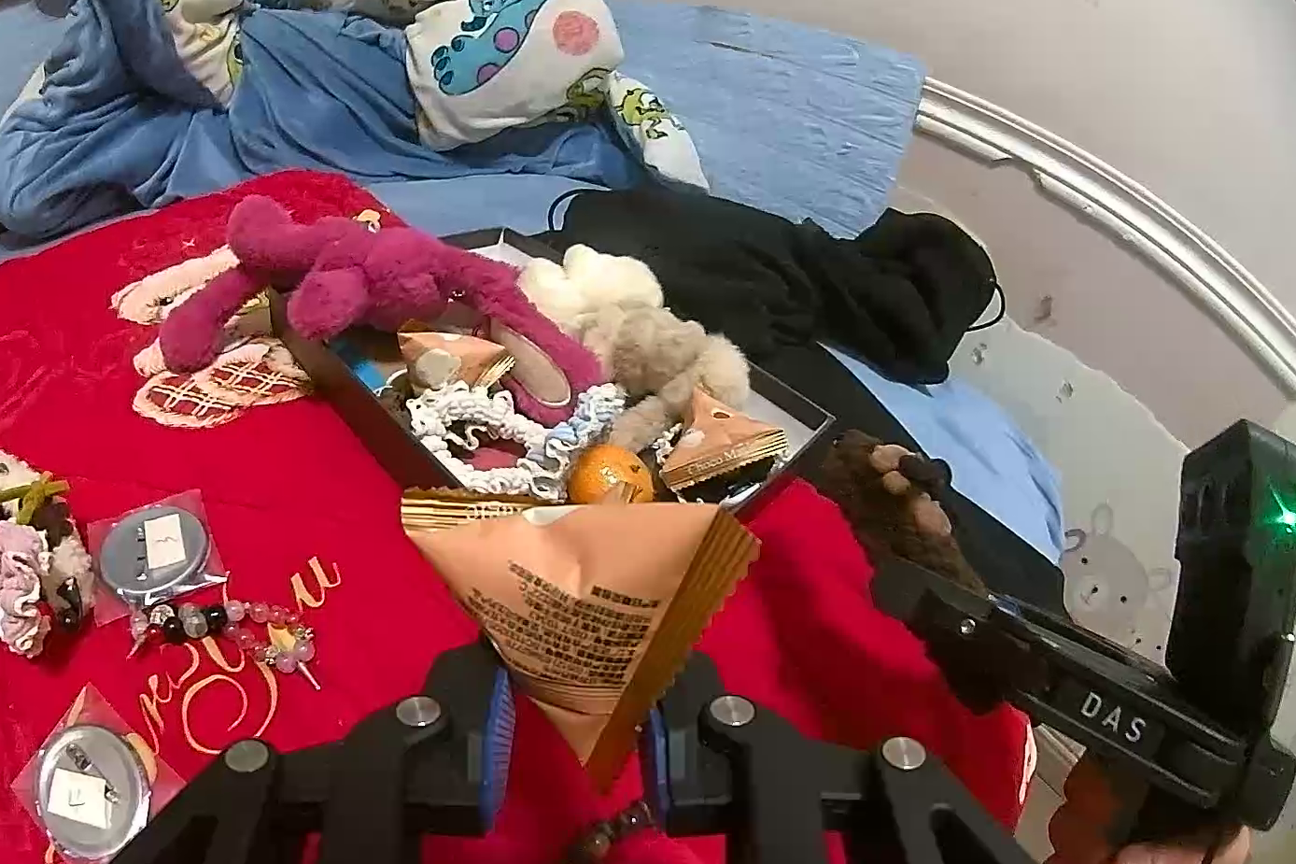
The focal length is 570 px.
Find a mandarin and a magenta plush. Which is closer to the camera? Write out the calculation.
Mandarin: at (611, 474), depth ≈ 23.8 cm
Magenta plush: at (373, 279), depth ≈ 29.1 cm
Depths: 23.8 < 29.1
Closer to the camera: mandarin
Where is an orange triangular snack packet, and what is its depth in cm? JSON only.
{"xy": [583, 598], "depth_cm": 8.2}
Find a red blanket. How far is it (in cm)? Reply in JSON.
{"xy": [345, 560], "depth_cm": 22.6}
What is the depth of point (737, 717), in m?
0.08
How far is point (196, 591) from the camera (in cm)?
19.1
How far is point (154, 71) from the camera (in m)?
0.49
